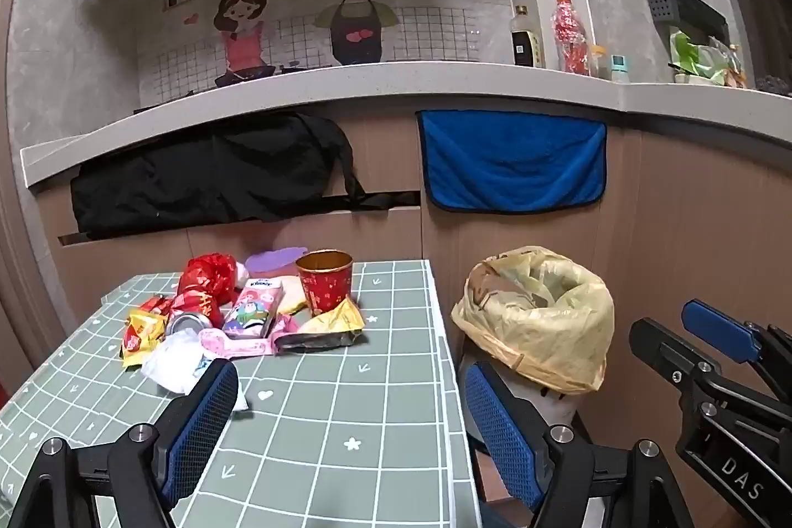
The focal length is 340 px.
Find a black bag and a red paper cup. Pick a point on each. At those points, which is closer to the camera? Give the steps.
Black bag: pixel (205, 177), depth ≈ 54.2 cm
Red paper cup: pixel (324, 280), depth ≈ 39.9 cm
Depths: 39.9 < 54.2
Closer to the camera: red paper cup
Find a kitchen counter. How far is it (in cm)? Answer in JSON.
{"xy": [350, 86], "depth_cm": 46.4}
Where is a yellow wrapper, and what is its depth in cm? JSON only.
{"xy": [337, 322], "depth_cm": 39.1}
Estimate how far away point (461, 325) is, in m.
0.483
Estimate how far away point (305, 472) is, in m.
0.239
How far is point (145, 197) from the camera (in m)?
0.566
